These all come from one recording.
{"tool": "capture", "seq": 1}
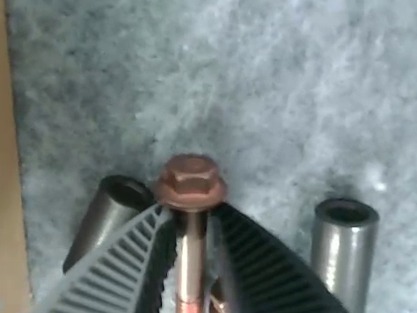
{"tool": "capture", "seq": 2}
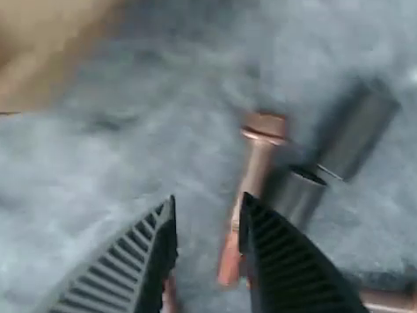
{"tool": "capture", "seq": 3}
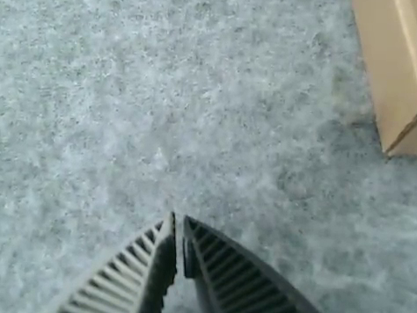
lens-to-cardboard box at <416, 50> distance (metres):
0.136
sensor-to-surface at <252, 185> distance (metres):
0.165
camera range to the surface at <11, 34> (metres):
0.210
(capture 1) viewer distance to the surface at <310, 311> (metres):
0.079
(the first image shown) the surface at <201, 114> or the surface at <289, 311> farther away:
surface at <201, 114>
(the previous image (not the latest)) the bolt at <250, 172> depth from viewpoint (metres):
0.149
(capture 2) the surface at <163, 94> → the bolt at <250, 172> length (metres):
0.045
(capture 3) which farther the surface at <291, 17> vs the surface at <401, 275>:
surface at <291, 17>
